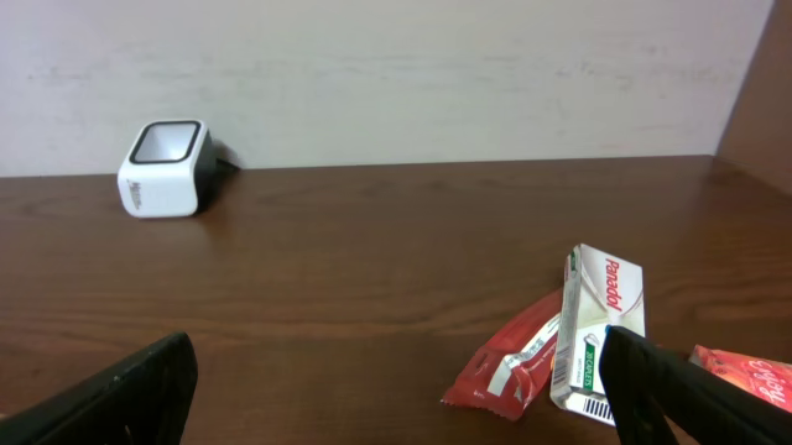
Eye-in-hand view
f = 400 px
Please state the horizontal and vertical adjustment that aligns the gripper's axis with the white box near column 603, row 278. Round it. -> Right by 16 cm, then down by 9 cm
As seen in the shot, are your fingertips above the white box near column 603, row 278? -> No
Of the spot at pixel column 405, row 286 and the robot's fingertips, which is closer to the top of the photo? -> The spot at pixel column 405, row 286
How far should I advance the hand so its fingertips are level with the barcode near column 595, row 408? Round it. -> 11 cm
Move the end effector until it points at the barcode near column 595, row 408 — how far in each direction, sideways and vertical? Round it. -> Right by 13 cm, then down by 14 cm
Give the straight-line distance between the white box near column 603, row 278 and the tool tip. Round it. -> 26 cm
